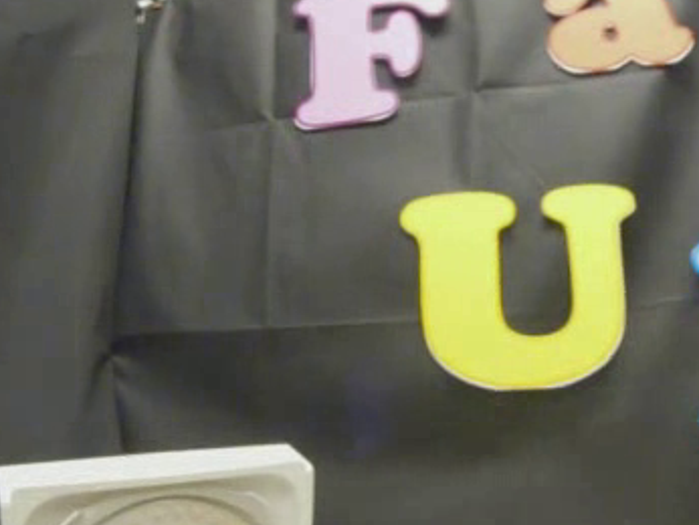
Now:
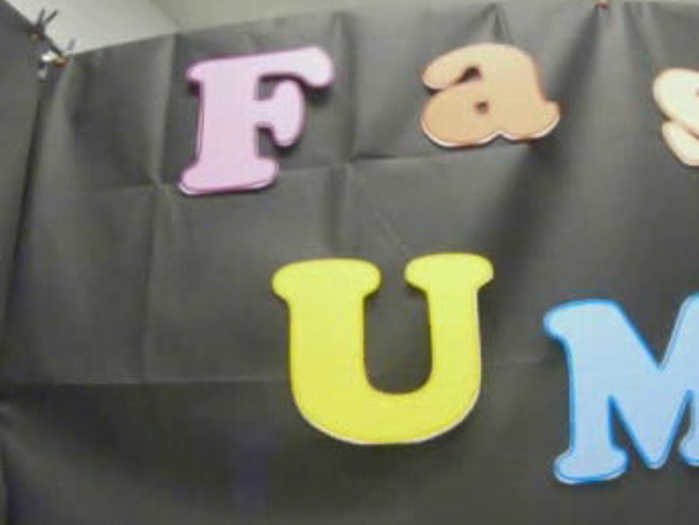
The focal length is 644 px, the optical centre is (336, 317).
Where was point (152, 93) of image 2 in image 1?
[258, 31]
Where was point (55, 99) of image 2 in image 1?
[156, 43]
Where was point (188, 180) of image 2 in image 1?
[304, 115]
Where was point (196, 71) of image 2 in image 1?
[303, 6]
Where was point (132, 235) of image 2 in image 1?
[248, 174]
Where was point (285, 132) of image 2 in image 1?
[404, 62]
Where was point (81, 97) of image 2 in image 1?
[183, 40]
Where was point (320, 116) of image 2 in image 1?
[439, 45]
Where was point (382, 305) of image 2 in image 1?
[518, 240]
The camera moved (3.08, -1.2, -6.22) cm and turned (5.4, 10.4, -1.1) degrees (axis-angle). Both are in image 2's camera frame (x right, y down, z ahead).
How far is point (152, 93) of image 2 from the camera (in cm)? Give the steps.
In image 1: (258, 31)
Lens distortion: too large to triangulate
Estimated depth: about 124.2 cm
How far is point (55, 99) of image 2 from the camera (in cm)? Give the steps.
In image 1: (156, 43)
Lens distortion: too large to triangulate
Estimated depth: about 130.1 cm
